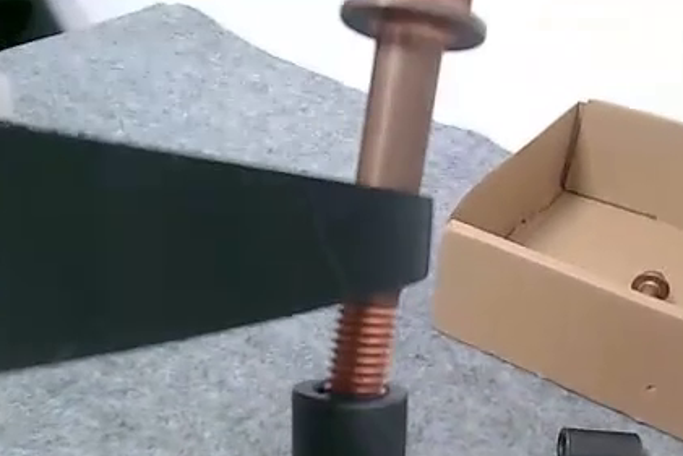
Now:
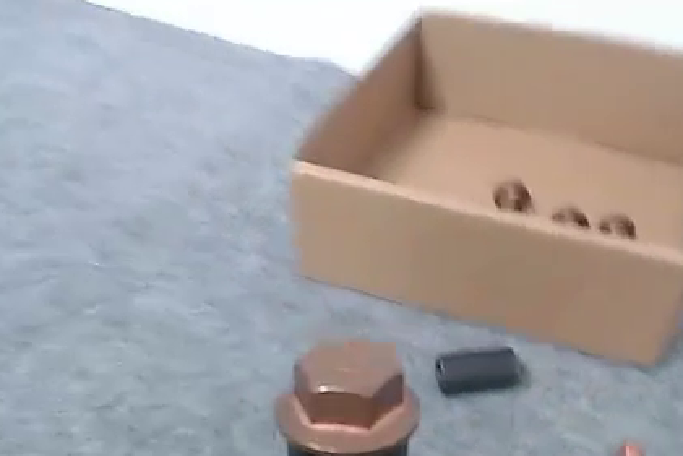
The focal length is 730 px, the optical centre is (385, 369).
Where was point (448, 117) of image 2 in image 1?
[595, 202]
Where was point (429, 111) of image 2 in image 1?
[576, 194]
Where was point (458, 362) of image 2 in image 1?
[582, 438]
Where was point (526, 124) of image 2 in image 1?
[671, 219]
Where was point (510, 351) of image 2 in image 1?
[635, 437]
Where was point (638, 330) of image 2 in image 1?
out of view
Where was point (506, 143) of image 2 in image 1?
[649, 234]
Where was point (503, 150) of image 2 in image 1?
[645, 240]
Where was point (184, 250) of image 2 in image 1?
hidden
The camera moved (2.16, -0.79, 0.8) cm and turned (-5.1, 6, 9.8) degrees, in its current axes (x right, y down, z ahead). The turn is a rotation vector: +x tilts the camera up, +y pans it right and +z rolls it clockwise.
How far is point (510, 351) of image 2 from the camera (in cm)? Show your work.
In image 1: (635, 437)
Lens distortion: small
Without the rotation = (635, 437) rotated by (5.1, -6, -9.8) degrees = (554, 335)
Disparity in x = 554 - 510 = 44 px
Pixels from centre = 554 - 385 = 169 px
Depth = (focal length * move right - pixels from centre * move ahead) / disparity = (730 * 2.16 - 169 * 0.8) / 44 = (1576.8 - 135.2) / 44 = 1441.6 / 44 = 32.8 cm
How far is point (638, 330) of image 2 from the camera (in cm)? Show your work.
In image 1: out of view, so can't triangulate
Depth by eye ≈ 32.7 cm
